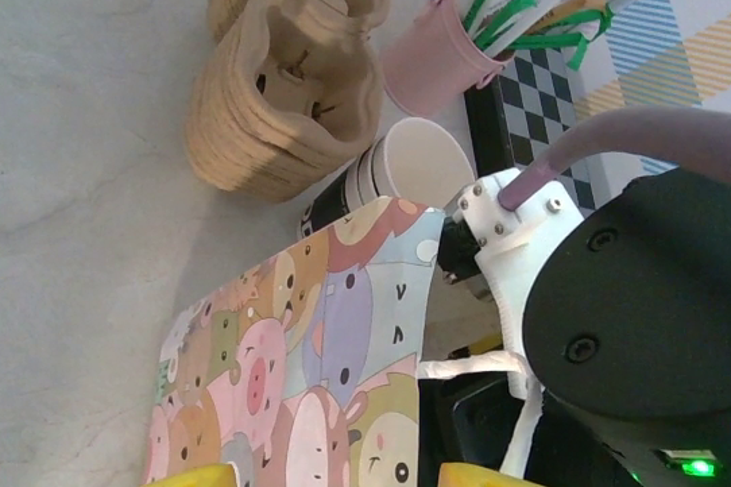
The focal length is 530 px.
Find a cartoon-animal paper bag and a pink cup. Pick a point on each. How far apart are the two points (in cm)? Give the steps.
Cartoon-animal paper bag: pixel (289, 370), depth ≈ 21.9 cm
Pink cup: pixel (432, 64), depth ≈ 53.8 cm
Gap in the image plane ≈ 29.0 cm
Depth gap = 53.8 − 21.9 = 31.9 cm
Distance = √(gap in the image plane² + depth gap²) = √(29.0² + 31.9²) = 43.1 cm
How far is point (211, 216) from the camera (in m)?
0.433
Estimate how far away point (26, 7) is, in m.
0.387
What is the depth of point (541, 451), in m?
0.179
